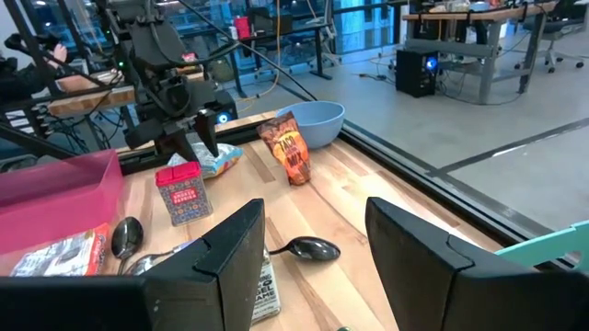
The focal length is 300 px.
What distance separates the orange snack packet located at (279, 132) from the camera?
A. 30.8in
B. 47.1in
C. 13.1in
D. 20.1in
D
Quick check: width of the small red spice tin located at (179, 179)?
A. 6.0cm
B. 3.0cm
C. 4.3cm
A
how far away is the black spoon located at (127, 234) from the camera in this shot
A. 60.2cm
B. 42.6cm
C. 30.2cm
B
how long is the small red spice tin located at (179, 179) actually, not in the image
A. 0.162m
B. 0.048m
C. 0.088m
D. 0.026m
C
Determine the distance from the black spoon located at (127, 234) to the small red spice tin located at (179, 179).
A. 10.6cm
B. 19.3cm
A
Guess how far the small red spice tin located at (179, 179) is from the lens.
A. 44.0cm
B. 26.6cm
A
